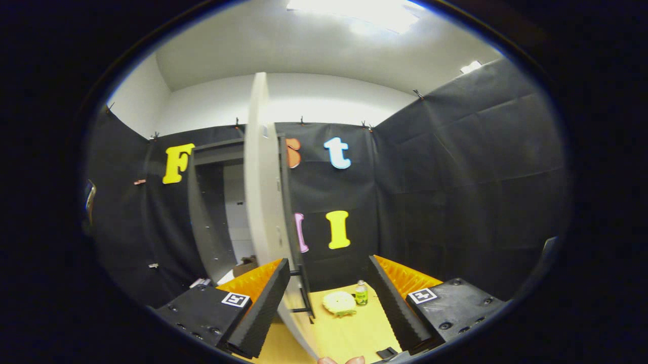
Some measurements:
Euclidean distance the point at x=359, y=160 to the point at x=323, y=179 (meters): 0.30
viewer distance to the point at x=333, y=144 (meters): 1.02
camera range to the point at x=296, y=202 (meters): 0.91
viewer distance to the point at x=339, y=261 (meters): 0.92
